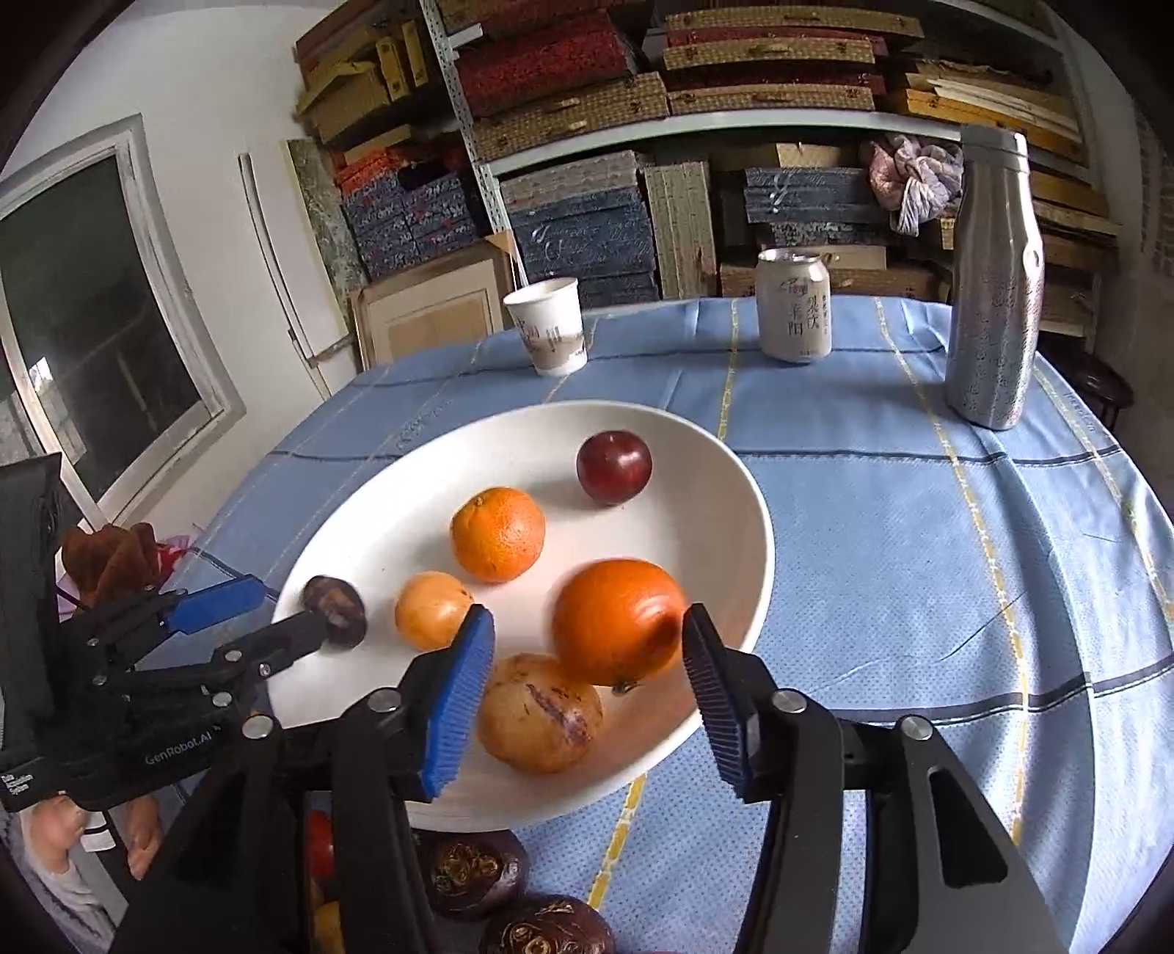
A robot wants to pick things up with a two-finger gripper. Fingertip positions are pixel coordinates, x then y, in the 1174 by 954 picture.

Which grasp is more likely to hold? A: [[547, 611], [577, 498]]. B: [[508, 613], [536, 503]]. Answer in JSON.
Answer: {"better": "B", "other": "slips"}

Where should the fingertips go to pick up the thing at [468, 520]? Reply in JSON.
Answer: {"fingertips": [[443, 564], [576, 539]]}

